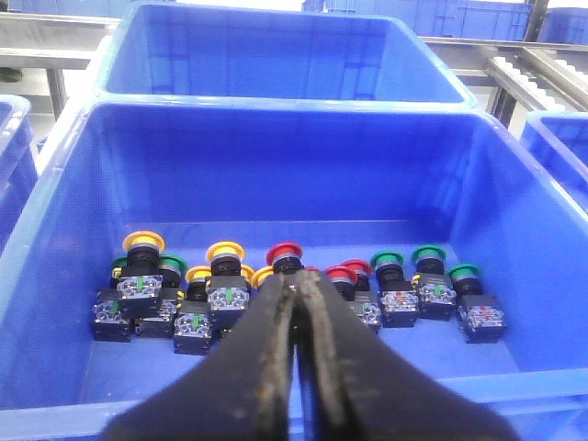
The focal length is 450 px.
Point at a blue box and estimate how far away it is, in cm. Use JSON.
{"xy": [176, 50], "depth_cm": 73.3}
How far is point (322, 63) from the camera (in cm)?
77.8
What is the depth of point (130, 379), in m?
0.390
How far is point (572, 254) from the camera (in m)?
0.369
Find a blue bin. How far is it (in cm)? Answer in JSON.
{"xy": [16, 167], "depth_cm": 39.4}
